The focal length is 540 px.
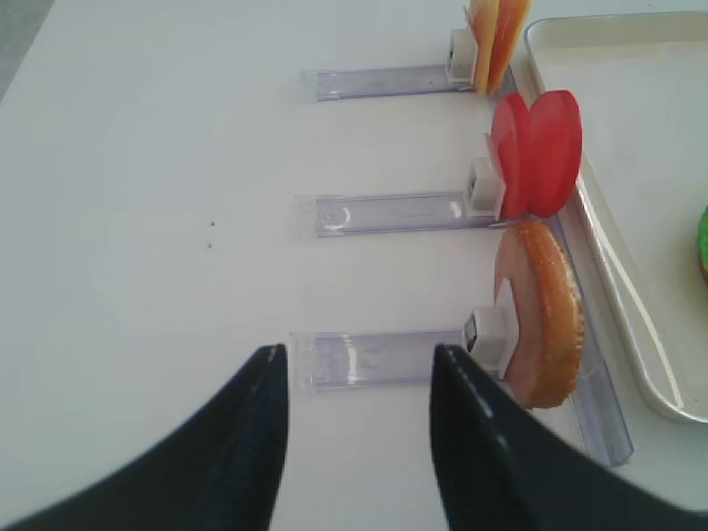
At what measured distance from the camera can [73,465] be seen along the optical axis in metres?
0.307

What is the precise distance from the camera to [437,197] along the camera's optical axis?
405 mm

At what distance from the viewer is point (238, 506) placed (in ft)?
0.255

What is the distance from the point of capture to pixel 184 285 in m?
0.372

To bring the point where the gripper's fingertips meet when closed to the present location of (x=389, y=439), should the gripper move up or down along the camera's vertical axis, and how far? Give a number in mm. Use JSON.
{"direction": "down", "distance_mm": 84}

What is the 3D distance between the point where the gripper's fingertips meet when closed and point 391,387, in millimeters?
212

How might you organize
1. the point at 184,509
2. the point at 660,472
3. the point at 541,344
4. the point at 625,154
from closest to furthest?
the point at 184,509
the point at 541,344
the point at 660,472
the point at 625,154

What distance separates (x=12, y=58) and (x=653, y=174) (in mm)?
592

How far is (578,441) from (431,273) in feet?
0.430

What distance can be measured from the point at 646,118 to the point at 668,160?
4.5 centimetres

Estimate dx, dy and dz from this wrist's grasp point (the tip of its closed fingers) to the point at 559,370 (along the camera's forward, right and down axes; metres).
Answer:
(0.124, 0.091, 0.030)

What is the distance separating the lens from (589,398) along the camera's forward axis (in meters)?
0.314

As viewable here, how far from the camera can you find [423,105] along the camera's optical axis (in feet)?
1.522

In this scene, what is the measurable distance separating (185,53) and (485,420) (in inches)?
20.52

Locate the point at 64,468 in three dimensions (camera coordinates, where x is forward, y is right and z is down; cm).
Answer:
(30.6, -16.3, 12.7)

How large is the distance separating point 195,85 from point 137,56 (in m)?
0.078

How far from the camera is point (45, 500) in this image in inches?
11.66

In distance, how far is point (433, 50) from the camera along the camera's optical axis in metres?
0.506

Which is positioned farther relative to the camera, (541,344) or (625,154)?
(625,154)

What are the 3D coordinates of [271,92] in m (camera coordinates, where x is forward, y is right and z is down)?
(0.486, -0.075, -0.133)

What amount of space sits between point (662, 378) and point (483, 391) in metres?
0.279

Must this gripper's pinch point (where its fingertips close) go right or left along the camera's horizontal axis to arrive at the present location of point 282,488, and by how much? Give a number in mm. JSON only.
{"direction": "left", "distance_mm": 40}

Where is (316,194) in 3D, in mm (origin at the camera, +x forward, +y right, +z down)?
(414, -29, -36)

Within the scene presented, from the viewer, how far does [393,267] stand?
1.223 ft

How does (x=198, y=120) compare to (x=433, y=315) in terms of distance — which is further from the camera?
(x=198, y=120)

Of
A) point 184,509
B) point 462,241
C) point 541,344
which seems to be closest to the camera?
point 184,509

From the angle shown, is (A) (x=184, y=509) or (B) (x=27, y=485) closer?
(A) (x=184, y=509)
